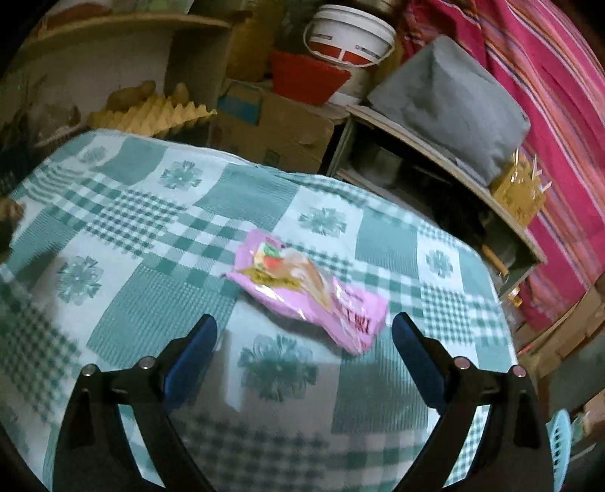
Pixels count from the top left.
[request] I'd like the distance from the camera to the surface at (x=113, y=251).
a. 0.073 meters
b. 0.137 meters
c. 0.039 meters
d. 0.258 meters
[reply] b
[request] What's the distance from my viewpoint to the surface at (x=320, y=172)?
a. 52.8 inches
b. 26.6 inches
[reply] b
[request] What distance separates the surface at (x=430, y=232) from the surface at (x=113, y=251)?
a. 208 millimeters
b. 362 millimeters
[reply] b
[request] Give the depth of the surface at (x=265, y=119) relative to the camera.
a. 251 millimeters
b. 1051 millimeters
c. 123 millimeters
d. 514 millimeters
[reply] d
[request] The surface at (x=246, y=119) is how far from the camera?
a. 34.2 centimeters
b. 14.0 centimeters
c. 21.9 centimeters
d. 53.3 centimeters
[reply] d
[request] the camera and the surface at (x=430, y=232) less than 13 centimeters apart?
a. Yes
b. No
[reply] b
